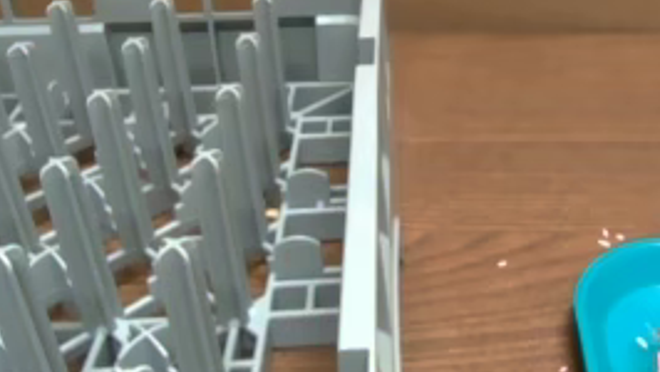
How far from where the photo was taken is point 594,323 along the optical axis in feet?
1.061

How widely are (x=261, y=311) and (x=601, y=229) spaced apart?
0.175 meters

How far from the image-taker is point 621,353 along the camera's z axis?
12.56 inches

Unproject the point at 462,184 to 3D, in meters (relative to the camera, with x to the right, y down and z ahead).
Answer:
(0.073, -0.001, 0.436)

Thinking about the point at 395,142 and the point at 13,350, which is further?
the point at 395,142

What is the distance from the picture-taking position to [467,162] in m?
0.455

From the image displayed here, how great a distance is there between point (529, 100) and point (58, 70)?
0.912ft

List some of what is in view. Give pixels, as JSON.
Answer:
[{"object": "grey dish rack", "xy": [28, 189]}]

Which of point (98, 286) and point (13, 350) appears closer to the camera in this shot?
point (13, 350)

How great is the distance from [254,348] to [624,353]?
0.149 metres

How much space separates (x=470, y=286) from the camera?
1.205ft

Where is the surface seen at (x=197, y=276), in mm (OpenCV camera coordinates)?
(-40, 28, 263)

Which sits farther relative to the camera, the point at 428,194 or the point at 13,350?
the point at 428,194

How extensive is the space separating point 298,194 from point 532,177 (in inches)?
5.23

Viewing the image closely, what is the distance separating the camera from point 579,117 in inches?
19.18

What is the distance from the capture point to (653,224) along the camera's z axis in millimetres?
390

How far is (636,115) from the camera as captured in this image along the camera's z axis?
0.481m

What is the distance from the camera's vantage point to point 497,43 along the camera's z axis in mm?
585
